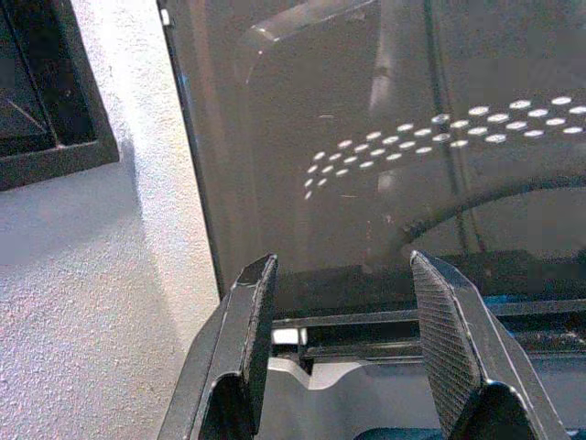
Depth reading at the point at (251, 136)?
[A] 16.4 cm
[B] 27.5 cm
B
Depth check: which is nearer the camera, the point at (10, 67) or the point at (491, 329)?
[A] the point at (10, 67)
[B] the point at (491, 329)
B
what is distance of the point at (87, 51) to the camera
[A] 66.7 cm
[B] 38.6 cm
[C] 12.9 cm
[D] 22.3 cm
B
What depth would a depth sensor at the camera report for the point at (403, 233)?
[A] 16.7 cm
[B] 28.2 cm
B
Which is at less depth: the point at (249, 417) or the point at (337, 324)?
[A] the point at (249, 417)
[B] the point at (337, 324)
A
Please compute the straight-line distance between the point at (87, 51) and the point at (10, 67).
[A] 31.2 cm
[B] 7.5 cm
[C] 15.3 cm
B
